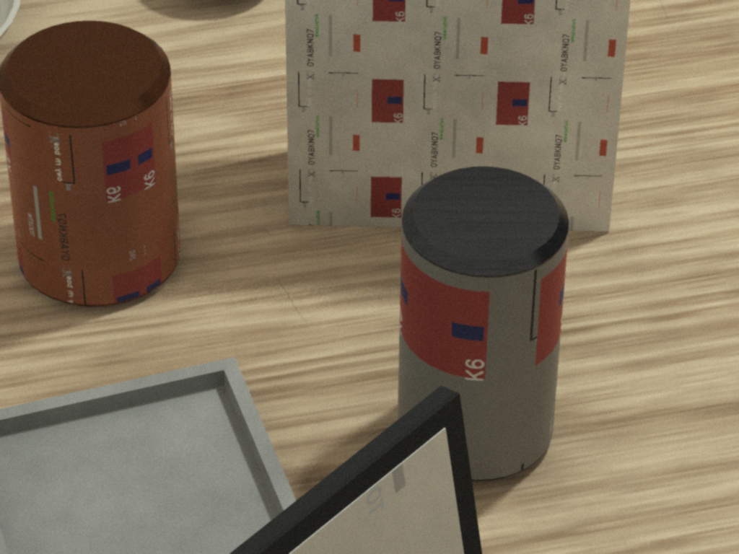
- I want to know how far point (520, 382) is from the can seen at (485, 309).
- 0.046 m.
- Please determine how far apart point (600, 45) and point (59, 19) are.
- 0.325 m.
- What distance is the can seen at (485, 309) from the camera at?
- 0.998 m.
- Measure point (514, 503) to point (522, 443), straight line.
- 0.025 m.
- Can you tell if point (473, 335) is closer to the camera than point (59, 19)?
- Yes.
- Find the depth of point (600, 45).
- 1.116 m.
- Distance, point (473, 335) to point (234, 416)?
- 0.134 m.
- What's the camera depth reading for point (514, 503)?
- 1.058 m.
